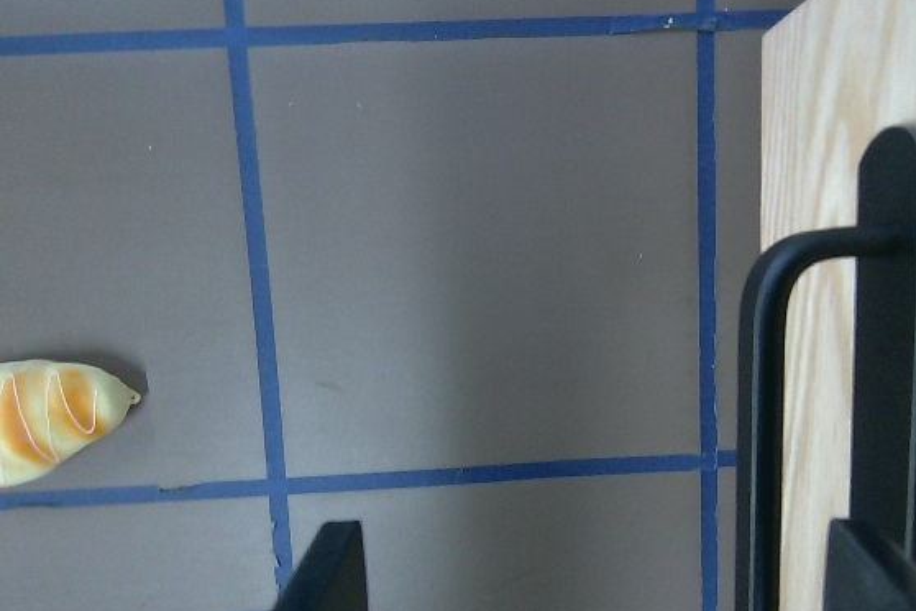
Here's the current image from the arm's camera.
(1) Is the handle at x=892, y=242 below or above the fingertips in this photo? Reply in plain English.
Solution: The handle at x=892, y=242 appears above the fingertips in the photo.
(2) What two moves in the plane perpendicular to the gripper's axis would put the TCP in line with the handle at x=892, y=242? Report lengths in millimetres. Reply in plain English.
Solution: It's 73 mm right and 59 mm up.
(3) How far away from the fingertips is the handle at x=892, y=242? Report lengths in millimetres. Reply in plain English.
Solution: 103 mm, roughly.
